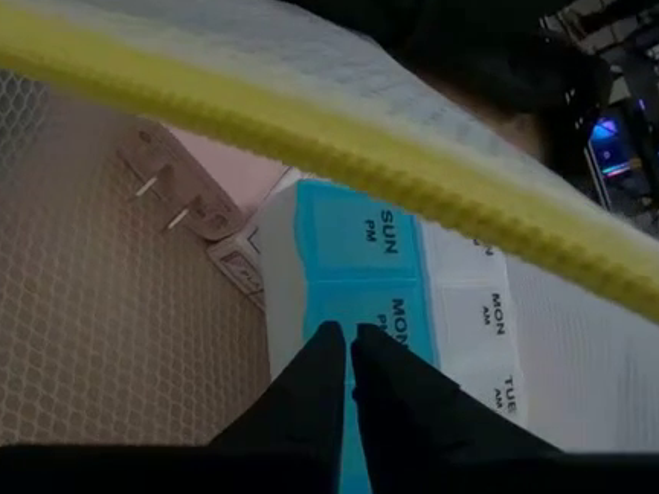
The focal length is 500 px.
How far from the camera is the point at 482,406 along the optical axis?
0.228 feet

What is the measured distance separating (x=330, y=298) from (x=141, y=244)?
0.237 feet

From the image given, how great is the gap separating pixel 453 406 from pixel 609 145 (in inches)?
98.50

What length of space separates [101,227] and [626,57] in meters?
2.828

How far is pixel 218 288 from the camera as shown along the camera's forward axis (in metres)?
0.168

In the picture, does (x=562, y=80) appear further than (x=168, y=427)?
Yes

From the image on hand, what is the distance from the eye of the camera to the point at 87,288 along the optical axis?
139 millimetres

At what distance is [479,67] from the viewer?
0.279m

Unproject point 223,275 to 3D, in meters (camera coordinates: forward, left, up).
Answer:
(0.171, 0.037, -0.010)

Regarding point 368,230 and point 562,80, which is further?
point 562,80

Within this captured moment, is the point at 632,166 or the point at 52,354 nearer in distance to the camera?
the point at 52,354

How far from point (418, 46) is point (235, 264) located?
5.93 inches

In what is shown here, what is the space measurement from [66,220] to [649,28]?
2862 mm

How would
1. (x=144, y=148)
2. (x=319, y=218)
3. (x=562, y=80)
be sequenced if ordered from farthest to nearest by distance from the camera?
(x=562, y=80)
(x=144, y=148)
(x=319, y=218)

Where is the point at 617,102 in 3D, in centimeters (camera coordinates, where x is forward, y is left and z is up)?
(217.8, -121.2, 60.8)

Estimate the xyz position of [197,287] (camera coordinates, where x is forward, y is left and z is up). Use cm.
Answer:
(16.3, 4.4, -1.4)

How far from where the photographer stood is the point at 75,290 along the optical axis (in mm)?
137

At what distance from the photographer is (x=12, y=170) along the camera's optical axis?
0.133m

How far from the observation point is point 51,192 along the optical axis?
0.456 feet

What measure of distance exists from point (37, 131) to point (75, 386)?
0.074 m

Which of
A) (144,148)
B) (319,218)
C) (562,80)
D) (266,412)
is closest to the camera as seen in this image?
(266,412)

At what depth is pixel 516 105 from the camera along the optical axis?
0.316m

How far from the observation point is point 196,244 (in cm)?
16.7
